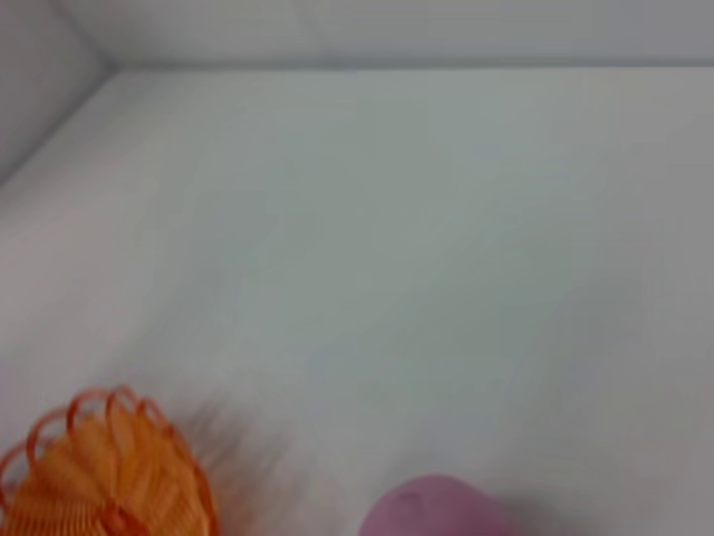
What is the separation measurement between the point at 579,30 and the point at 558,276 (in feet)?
0.617

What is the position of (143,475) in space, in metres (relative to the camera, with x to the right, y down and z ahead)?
(-0.123, 0.114, 0.379)

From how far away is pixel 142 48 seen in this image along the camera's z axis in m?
0.814

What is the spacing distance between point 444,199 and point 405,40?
0.182 metres

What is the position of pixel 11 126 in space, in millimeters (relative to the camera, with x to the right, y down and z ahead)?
(-434, -176, 840)

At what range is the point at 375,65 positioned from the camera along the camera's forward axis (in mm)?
597

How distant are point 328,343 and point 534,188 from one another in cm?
15.4

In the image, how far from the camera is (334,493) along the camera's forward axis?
0.336 meters

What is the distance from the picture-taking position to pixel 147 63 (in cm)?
83.8

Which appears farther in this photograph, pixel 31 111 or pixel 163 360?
pixel 31 111

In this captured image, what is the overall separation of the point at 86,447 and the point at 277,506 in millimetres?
127

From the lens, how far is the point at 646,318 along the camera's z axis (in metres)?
0.316

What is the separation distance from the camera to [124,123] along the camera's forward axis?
0.780 meters

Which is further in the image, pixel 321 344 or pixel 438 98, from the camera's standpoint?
pixel 438 98

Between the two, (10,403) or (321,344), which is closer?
(321,344)

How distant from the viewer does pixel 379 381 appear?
0.367 meters

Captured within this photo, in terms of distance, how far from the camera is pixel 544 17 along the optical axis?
454 millimetres

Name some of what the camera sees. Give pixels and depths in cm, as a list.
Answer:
- peach (442,508): 24.6 cm
- basket (107,476): 38.8 cm
